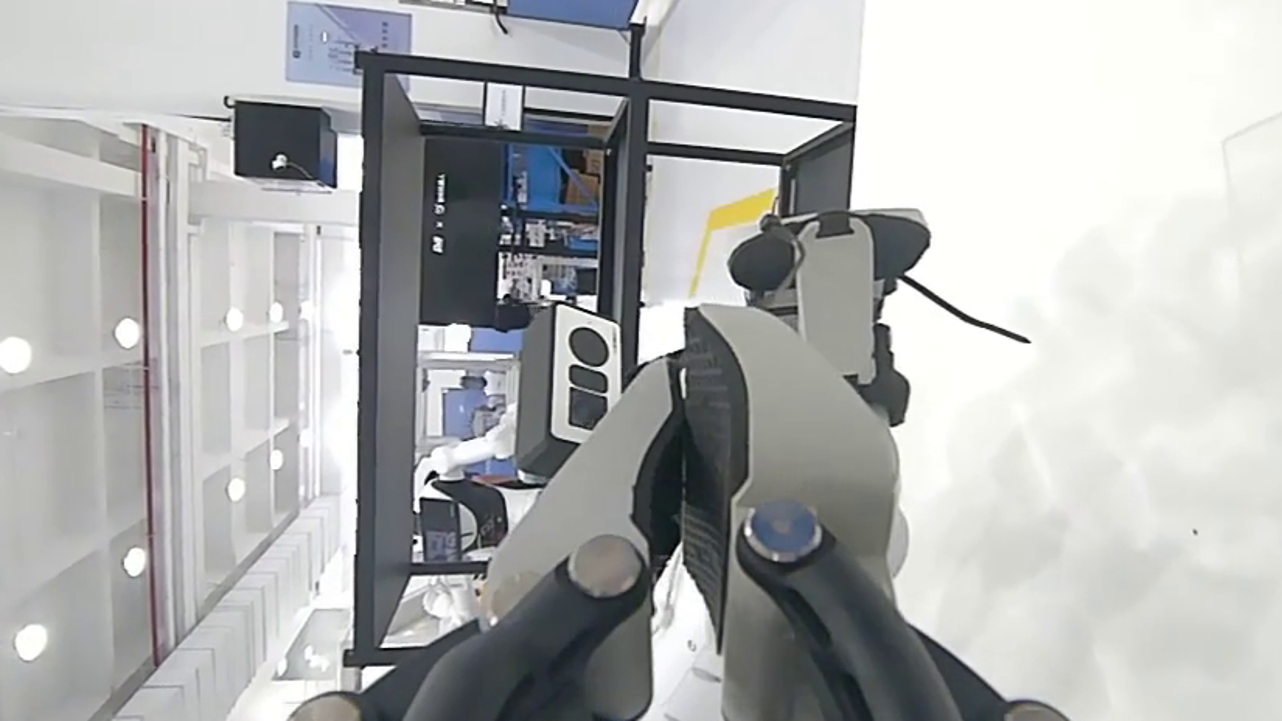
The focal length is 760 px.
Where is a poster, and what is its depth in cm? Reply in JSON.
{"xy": [327, 36], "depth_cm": 402.3}
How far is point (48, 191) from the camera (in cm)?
342.0
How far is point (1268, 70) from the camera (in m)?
0.288
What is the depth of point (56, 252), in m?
3.499
